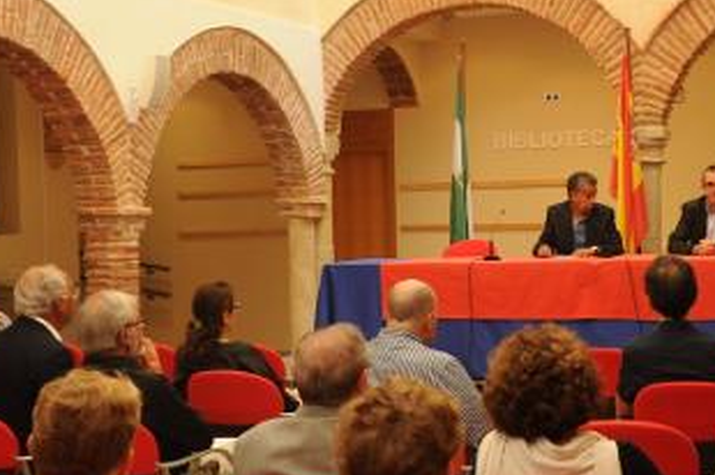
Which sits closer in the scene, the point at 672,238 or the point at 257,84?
the point at 672,238

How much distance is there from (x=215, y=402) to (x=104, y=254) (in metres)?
3.88

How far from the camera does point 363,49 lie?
35.9 feet

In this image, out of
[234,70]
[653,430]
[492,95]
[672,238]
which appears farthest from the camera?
[492,95]

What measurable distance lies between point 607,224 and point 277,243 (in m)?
5.43

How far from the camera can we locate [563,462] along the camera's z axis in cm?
285

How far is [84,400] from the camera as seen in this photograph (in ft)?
7.80

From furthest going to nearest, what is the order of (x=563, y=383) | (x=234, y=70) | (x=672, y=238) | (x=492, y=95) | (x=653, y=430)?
(x=492, y=95)
(x=234, y=70)
(x=672, y=238)
(x=653, y=430)
(x=563, y=383)

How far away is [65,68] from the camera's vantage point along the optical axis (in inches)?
331

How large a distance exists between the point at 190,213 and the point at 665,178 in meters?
4.98

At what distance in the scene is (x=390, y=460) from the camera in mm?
1971

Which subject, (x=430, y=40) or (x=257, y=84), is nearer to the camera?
(x=257, y=84)

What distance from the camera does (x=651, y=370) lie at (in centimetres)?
464

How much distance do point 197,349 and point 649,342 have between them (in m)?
2.02

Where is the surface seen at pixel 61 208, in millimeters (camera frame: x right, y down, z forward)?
(-2698, -269, 11811)

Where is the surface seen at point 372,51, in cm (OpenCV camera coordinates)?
(13, -163, 1107)

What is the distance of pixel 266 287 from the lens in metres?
13.1

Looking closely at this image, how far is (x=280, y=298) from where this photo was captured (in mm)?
13041

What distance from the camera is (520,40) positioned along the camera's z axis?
12.6 m

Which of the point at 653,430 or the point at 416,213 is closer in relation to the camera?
the point at 653,430

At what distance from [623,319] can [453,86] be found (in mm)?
6299

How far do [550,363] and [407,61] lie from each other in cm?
1040

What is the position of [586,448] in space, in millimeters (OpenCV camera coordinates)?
(522, 481, 2851)
